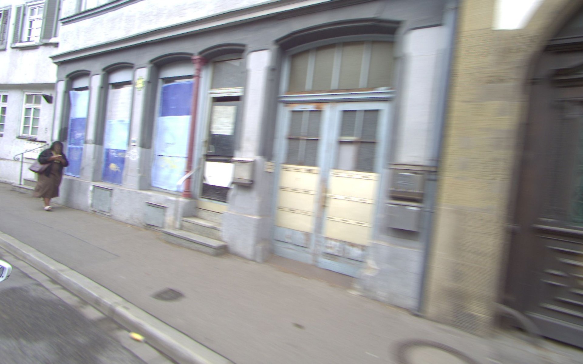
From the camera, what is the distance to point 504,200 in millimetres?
2929

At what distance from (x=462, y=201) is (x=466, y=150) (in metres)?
0.51

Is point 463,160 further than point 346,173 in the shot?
No

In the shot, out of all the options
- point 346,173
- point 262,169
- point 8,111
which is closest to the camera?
point 346,173

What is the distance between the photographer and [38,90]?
10767 millimetres

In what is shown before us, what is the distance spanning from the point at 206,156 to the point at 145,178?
1.70 meters

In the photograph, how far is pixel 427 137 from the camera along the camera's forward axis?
3.47 meters

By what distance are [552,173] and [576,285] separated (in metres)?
1.03

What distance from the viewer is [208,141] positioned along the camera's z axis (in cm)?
567

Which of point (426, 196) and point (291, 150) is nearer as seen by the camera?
point (426, 196)

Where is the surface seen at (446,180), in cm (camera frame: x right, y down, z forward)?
(164, -10, 319)

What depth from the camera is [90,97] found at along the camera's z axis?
24.4 ft

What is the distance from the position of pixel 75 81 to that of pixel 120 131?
273cm

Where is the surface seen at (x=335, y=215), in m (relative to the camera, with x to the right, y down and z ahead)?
(0.62, 0.35, 4.33)

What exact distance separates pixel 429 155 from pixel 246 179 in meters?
2.60

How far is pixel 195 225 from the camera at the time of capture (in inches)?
206

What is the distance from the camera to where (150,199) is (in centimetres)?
595

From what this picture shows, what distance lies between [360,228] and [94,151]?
670 cm

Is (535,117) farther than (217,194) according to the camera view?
No

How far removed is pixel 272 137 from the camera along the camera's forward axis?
4.73 m

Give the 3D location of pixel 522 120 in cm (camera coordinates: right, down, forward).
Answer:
(224, -65, 291)

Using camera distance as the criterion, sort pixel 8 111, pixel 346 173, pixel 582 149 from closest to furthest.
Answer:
pixel 582 149 → pixel 346 173 → pixel 8 111

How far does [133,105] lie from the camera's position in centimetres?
648
